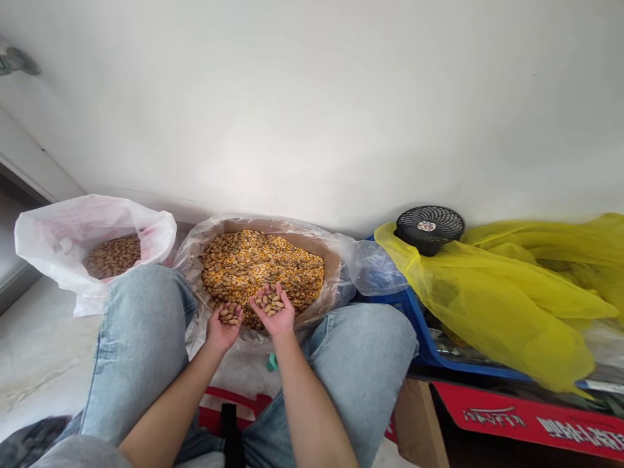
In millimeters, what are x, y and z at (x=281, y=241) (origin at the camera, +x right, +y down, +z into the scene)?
(-123, 39, 783)

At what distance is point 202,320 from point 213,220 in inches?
15.21

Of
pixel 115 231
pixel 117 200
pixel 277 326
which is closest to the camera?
pixel 277 326

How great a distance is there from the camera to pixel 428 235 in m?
0.68

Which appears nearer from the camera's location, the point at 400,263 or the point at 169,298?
the point at 169,298

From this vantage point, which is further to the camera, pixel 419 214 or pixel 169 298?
pixel 419 214

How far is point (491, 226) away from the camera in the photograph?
74.1 cm

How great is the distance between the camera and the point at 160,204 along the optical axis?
626 mm

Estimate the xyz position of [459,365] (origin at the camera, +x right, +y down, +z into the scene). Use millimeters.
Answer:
(266, 333, 489)

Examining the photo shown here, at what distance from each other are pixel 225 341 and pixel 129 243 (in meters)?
0.66

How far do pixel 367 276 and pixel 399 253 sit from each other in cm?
11.4

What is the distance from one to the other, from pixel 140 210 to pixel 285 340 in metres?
0.61

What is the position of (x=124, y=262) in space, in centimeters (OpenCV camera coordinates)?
(-68.1, 14.3, 59.8)

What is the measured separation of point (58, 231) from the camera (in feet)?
1.36

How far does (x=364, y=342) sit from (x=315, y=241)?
16.48 inches

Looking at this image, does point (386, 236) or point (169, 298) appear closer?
point (169, 298)

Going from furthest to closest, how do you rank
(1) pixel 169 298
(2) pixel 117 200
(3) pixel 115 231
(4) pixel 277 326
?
(3) pixel 115 231 > (2) pixel 117 200 > (4) pixel 277 326 > (1) pixel 169 298

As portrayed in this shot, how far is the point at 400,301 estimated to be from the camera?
58.6 cm

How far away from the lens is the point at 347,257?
658 millimetres

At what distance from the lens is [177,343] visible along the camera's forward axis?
0.30 metres

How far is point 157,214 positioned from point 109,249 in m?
0.32

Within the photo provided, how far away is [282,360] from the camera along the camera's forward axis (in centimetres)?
37.3

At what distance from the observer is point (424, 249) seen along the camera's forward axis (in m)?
0.69
